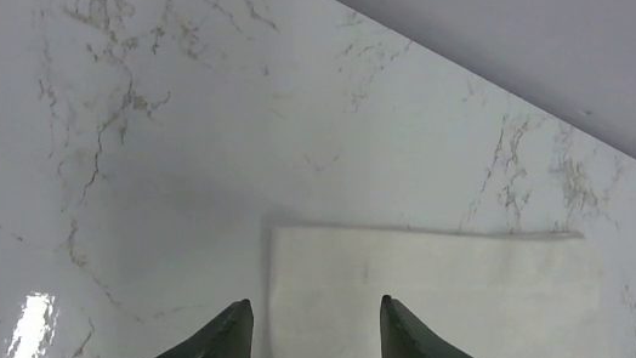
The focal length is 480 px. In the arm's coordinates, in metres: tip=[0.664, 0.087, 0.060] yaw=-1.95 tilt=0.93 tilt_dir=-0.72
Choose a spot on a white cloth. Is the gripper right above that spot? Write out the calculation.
White cloth: at (512, 300)
Going straight down, the gripper lands at: (273, 297)
Offset right in the picture ≈ 0.125 m
Offset up in the picture ≈ -0.008 m
Picture right, in the arm's axes = (cos(yaw), sin(yaw)) = (cos(-1.95), sin(-1.95)) = (-0.370, -0.929)
Picture up, in the arm's axes = (-sin(yaw), cos(yaw)) = (0.929, -0.370)
Move = offset right × picture right + offset up × picture up = 0.125 × (-0.370, -0.929) + (-0.008) × (0.929, -0.370) = (-0.054, -0.113) m
New position = tip + move = (0.664, 0.087) + (-0.054, -0.113) = (0.610, -0.026) m
Distance to move = √((-0.054)² + (-0.113)²) = 0.125 m
Lined up (within 0.02 m)? 0.125 ≥ 0.02, so no
